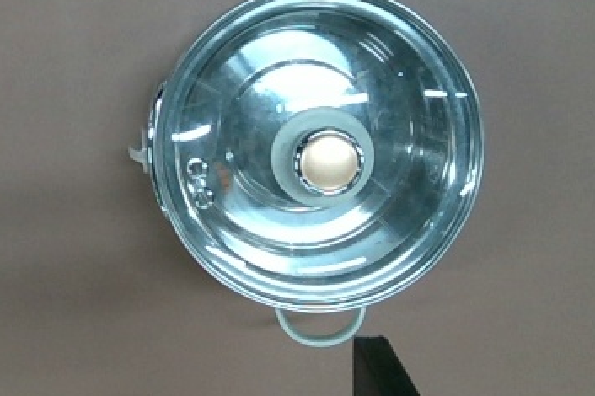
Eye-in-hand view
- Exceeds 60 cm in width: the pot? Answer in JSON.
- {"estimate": false}
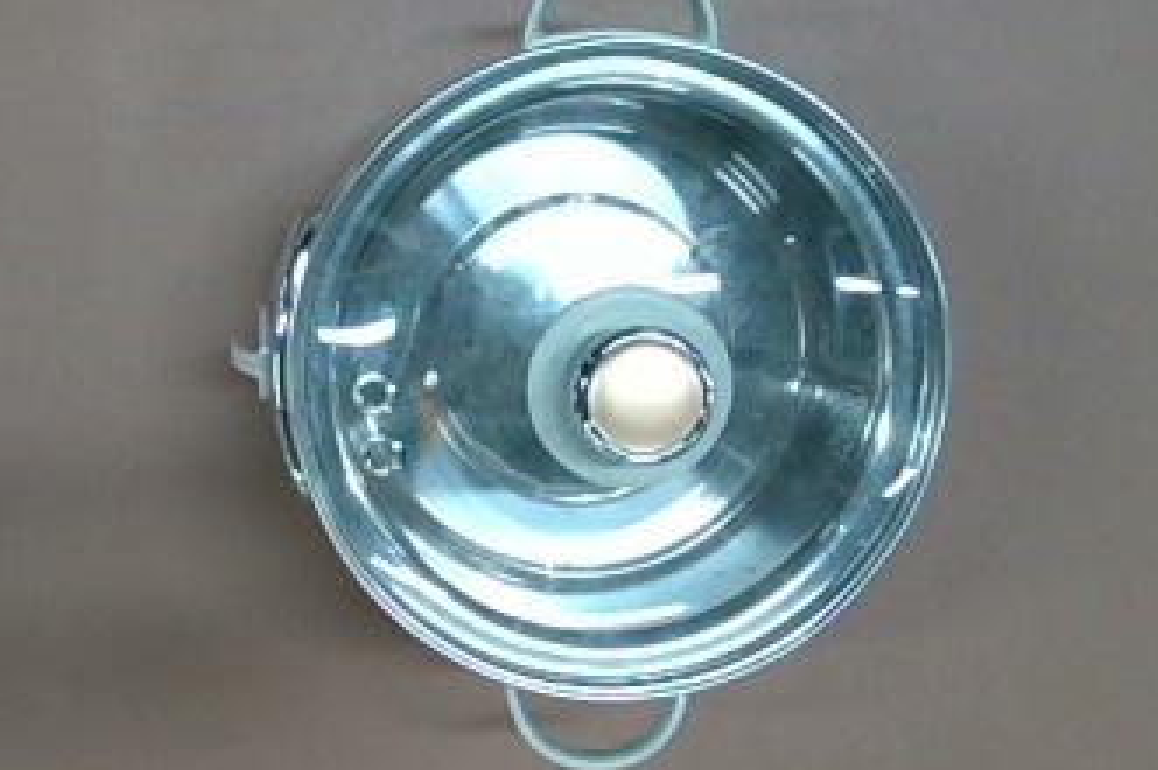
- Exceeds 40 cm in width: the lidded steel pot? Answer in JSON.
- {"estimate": false}
